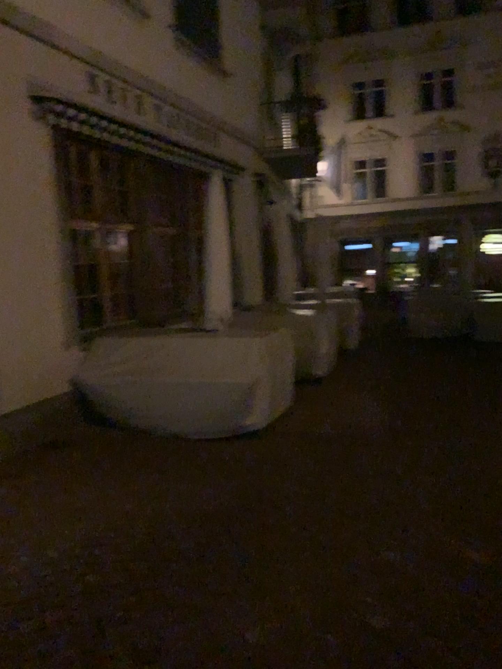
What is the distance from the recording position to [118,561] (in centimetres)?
294

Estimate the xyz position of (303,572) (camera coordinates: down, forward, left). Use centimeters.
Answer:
(126, 288, -27)

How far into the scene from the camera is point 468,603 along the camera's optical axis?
2.67 metres

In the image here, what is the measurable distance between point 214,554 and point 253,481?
41.4 inches

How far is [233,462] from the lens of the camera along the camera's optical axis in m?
4.42

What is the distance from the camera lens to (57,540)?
3160 millimetres

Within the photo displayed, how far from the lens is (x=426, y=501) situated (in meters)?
3.77

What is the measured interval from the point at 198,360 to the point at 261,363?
57cm

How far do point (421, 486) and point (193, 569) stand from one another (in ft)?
6.23

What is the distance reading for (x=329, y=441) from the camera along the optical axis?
4.92 metres

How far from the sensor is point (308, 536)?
10.7 feet

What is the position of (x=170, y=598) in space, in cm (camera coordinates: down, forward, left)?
(128, 263, 38)

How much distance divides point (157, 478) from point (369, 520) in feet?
5.03

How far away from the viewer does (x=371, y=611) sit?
2.58 meters

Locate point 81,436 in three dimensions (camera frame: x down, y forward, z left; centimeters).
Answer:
(97, 498, 150)

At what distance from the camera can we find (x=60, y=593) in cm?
267
